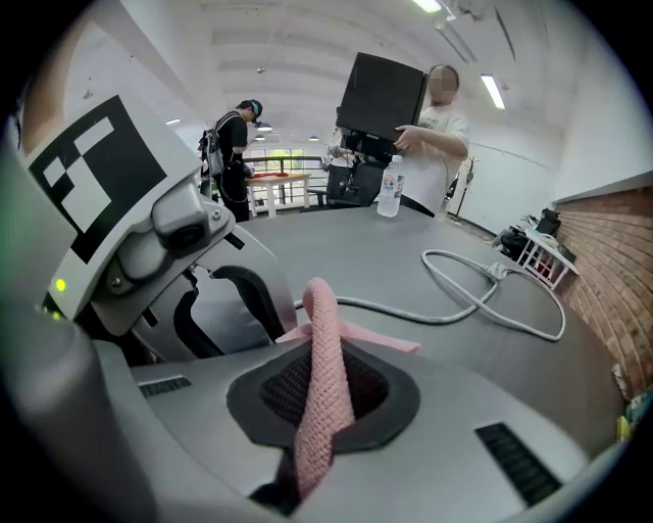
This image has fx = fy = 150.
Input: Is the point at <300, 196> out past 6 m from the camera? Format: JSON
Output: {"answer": false}
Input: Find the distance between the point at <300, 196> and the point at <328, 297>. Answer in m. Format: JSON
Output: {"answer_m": 3.64}
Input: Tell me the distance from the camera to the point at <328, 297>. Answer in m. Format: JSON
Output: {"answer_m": 0.11}
